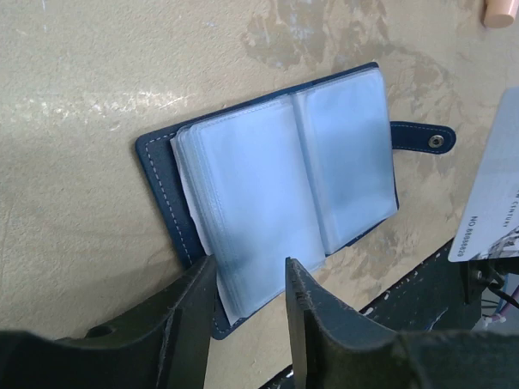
- From the camera's own point of view, is the card holder at (410, 136) toward its left or right?
a) left b) right
- b)
- Pulling the card holder at (410, 136) to centre it in the picture: is the trailing edge its right or left side?
a) right b) left
- a)
- Suppose the silvery credit card at (497, 227) was the goal and the gripper had been traveling to the right as the camera sees it. Has it stopped short or overshot?
a) overshot b) stopped short
- b)
